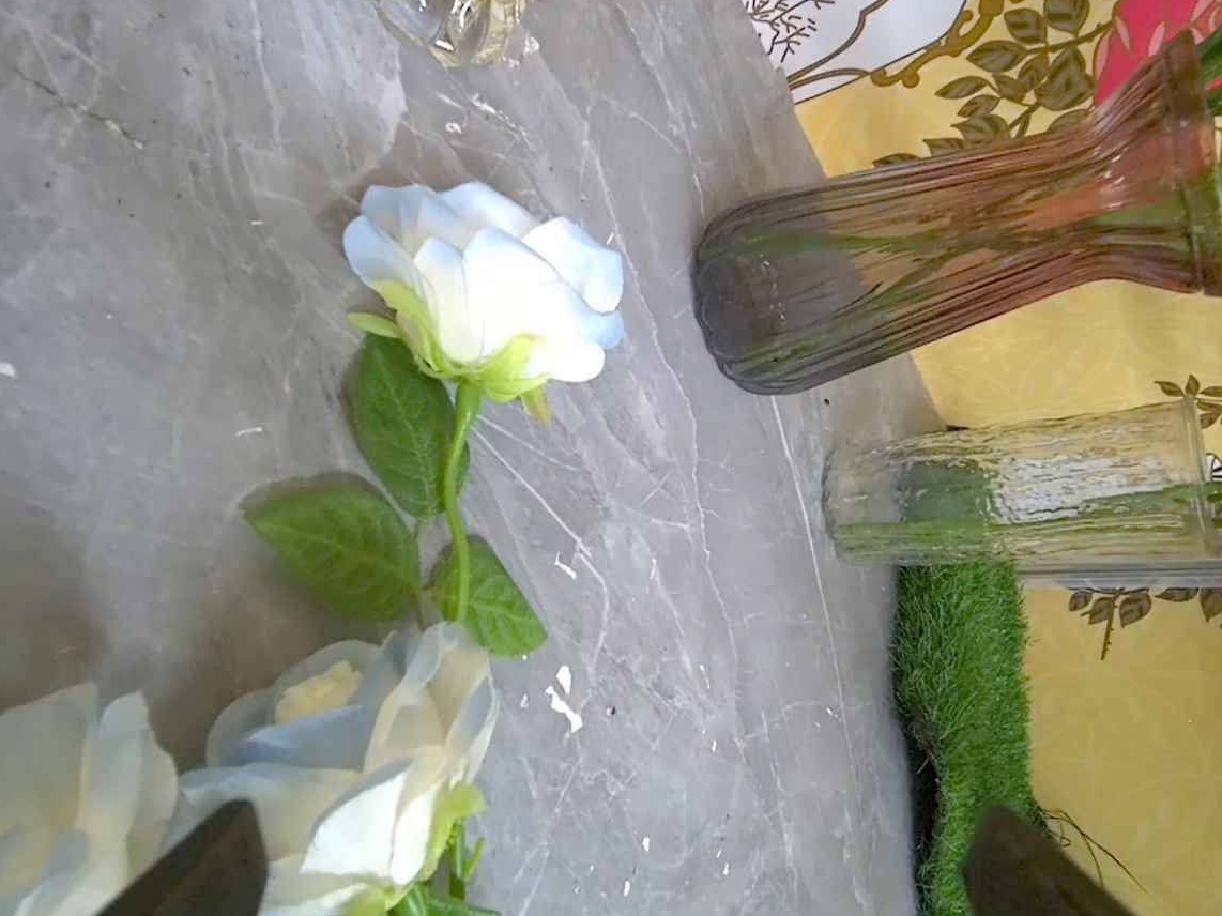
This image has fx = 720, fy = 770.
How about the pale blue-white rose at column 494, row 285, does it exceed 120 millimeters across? No
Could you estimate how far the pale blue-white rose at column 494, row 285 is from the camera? 8.1 inches
